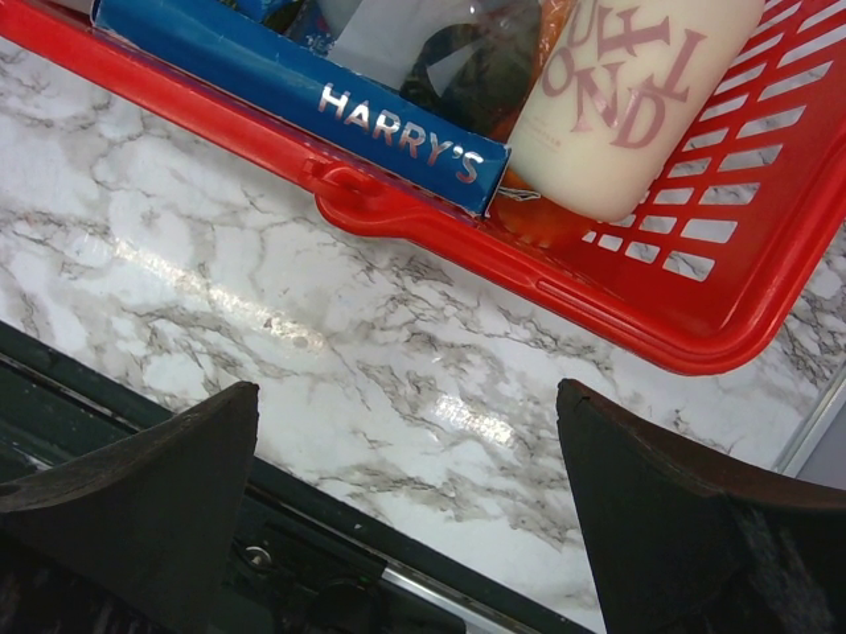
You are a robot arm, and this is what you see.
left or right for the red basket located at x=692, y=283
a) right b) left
a)
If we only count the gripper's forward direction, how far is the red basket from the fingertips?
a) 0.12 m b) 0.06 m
b)
